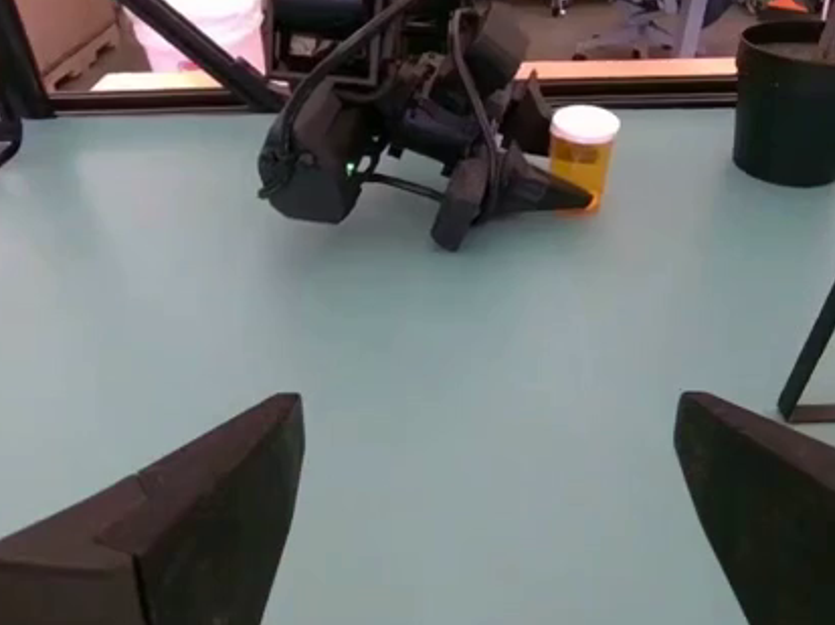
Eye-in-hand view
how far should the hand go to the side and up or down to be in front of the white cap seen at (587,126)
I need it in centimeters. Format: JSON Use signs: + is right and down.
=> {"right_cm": 9.4, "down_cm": -1.4}
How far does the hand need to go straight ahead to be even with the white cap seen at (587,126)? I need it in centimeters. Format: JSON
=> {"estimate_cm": 34.8}
